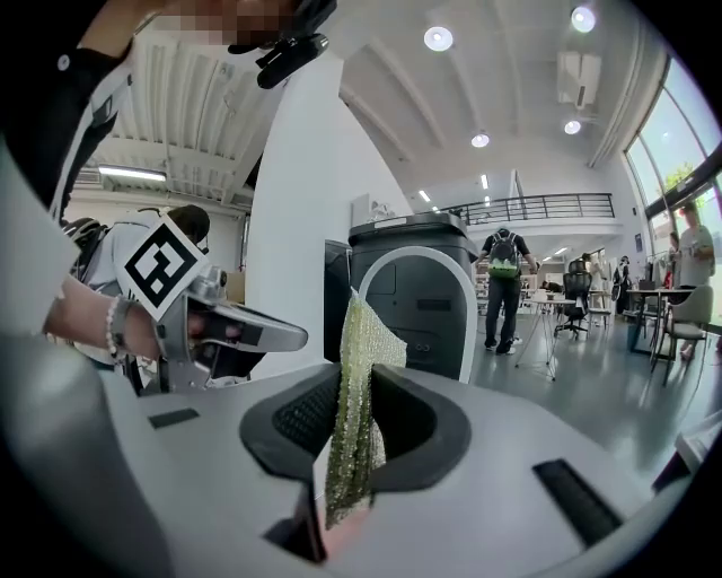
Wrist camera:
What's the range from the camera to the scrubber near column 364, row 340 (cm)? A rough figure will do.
11
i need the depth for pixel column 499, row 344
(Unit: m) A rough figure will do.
1.60
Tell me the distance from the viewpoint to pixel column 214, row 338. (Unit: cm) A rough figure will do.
12
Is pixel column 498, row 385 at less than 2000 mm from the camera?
yes
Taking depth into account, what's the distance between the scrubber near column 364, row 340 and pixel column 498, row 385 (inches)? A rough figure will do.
67
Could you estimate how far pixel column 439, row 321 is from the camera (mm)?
573
